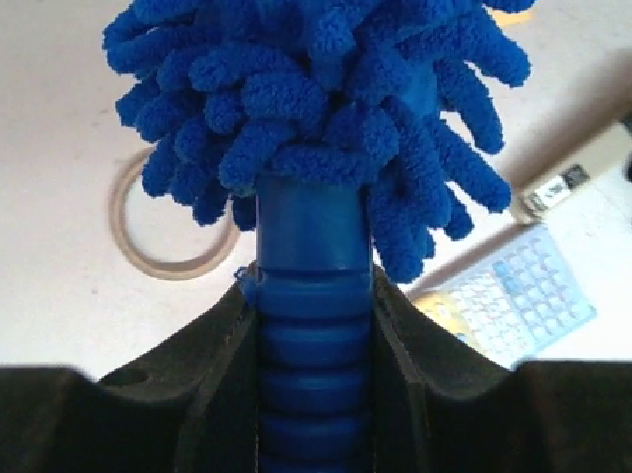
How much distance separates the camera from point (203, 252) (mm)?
Roughly 395 millimeters.

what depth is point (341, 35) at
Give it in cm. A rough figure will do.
Looks like 9 centimeters.

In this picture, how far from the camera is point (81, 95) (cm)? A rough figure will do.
It's 39 centimeters away.

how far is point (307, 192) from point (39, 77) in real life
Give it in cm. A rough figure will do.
It comes to 36 centimeters.

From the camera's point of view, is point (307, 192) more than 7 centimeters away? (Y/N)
Y

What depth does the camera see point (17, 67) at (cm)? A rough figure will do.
Estimated at 39 centimeters.

